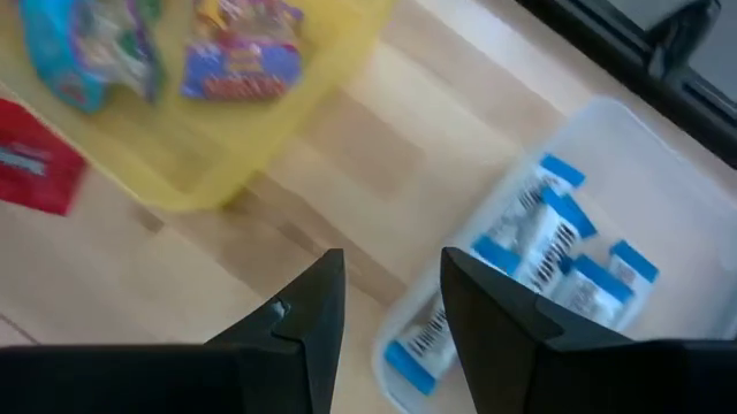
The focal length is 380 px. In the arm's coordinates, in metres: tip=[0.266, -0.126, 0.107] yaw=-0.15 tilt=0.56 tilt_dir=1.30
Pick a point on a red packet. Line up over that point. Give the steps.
Red packet: at (42, 166)
Where the gripper would land: (369, 274)
Gap right in the image ~ -0.183 m
Gap up in the image ~ 0.056 m
Image right, in the arm's axes = (cos(yaw), sin(yaw)) = (cos(-0.15), sin(-0.15)) = (0.989, -0.149)
Image up, in the arm's axes = (-sin(yaw), cos(yaw)) = (0.149, 0.989)
Move = gap right * image right + gap up * image up = -0.183 * (0.989, -0.149) + 0.056 * (0.149, 0.989) = (-0.173, 0.083) m
New position = tip + move = (0.266, -0.126) + (-0.173, 0.083) = (0.093, -0.043) m
Distance to move = sqrt((-0.173)**2 + 0.083**2) = 0.192 m
Lined up before moving (within 0.02 m)? 0.192 >= 0.02, so no
